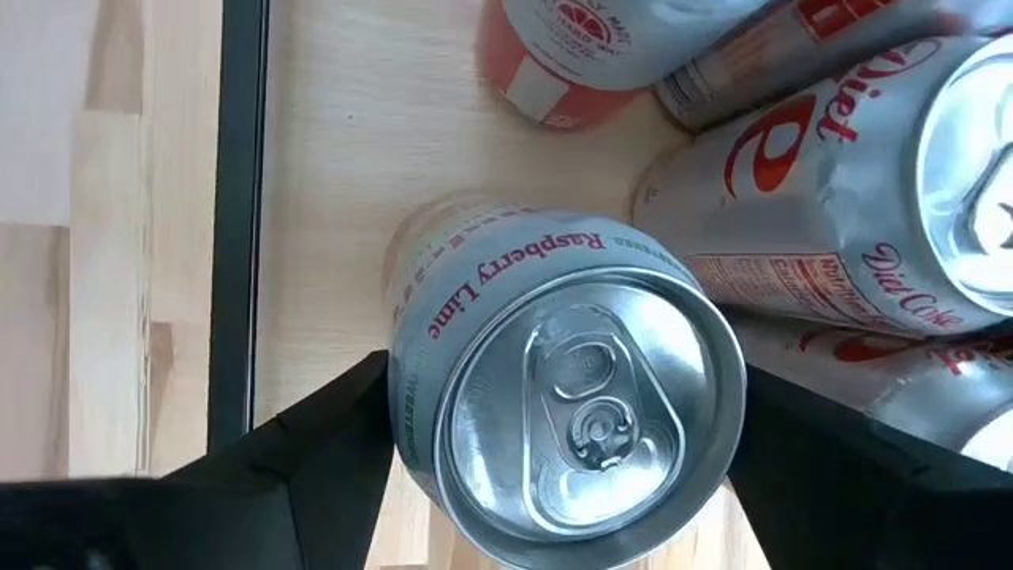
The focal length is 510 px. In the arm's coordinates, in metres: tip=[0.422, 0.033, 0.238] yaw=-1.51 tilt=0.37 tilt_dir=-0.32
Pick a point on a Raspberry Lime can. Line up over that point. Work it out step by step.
Raspberry Lime can: at (564, 388)
Where the gripper would land: (566, 372)
Error right in the image ~ -0.008 m
Error up in the image ~ 0.002 m
Image right, in the arm's axes = (cos(yaw), sin(yaw)) = (cos(-1.51), sin(-1.51)) = (0.061, -0.998)
Image up, in the arm's axes = (-sin(yaw), cos(yaw)) = (0.998, 0.061)
Move = error right * image right + error up * image up = -0.008 * (0.061, -0.998) + 0.002 * (0.998, 0.061) = (0.002, 0.008) m
Target = tip + move = (0.422, 0.033) + (0.002, 0.008) = (0.424, 0.041) m
Distance to move = sqrt(0.002**2 + 0.008**2) = 0.008 m
Already lined up (within 0.02 m)? 0.008 < 0.02, so yes
